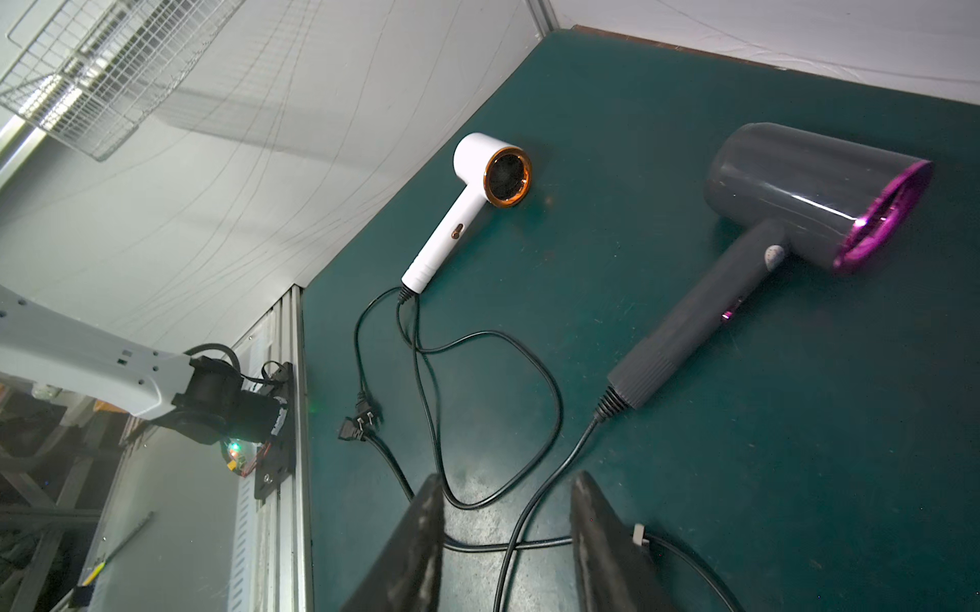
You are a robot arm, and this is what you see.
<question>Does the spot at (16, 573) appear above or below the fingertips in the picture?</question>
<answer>Below</answer>
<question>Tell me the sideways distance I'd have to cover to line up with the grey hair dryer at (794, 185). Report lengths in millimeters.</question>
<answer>208 right</answer>
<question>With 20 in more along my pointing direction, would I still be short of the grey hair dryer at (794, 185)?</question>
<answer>No</answer>
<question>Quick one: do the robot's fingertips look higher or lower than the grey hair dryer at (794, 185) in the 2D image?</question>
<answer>Lower</answer>
